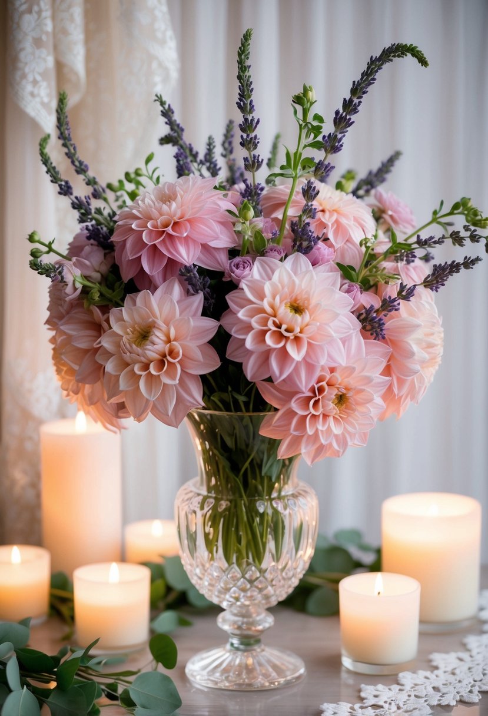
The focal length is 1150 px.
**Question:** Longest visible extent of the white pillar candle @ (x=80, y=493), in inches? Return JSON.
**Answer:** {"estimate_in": 7}

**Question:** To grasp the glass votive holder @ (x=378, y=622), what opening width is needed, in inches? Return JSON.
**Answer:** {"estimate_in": 3}

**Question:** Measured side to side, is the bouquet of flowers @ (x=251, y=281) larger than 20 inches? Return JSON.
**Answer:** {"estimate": false}

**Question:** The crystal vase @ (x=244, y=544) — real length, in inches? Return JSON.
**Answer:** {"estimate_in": 11}

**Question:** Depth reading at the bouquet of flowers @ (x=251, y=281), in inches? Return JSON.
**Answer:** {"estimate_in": 39}

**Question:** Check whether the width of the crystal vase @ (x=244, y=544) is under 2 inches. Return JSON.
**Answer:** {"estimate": false}

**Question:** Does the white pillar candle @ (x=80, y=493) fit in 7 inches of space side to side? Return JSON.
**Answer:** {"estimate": true}

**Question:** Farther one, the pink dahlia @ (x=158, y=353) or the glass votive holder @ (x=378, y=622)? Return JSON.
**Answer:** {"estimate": "glass votive holder"}

